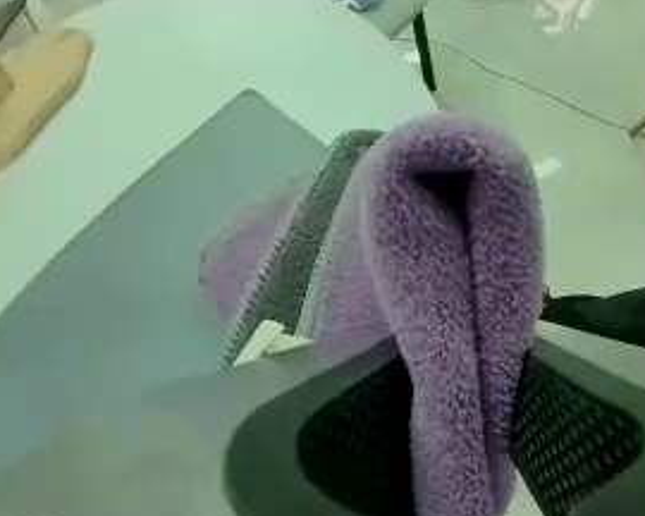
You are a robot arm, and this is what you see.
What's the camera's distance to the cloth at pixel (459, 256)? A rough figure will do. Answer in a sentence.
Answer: The z-distance from the camera to the cloth at pixel (459, 256) is 78 millimeters.
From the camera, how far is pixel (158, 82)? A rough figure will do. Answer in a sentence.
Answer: The camera is separated from pixel (158, 82) by 228 millimeters.
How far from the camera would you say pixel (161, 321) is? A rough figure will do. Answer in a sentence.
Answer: The z-distance from the camera to pixel (161, 321) is 149 millimeters.
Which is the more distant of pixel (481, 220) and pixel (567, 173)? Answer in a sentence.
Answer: Measured from the camera, the farther of pixel (481, 220) and pixel (567, 173) is pixel (567, 173).
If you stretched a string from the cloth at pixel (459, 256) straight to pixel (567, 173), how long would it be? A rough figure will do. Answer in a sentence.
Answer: The vector from the cloth at pixel (459, 256) to pixel (567, 173) has a length of 975 millimeters.
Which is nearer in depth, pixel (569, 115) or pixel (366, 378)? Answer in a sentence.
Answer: Between pixel (569, 115) and pixel (366, 378), the one closer to the camera is pixel (366, 378).
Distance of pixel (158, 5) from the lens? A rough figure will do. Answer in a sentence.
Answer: Looking through the camera, pixel (158, 5) is about 276 millimeters away.
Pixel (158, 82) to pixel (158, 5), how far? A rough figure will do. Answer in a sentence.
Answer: A string stretched from pixel (158, 82) to pixel (158, 5) would measure 116 millimeters.
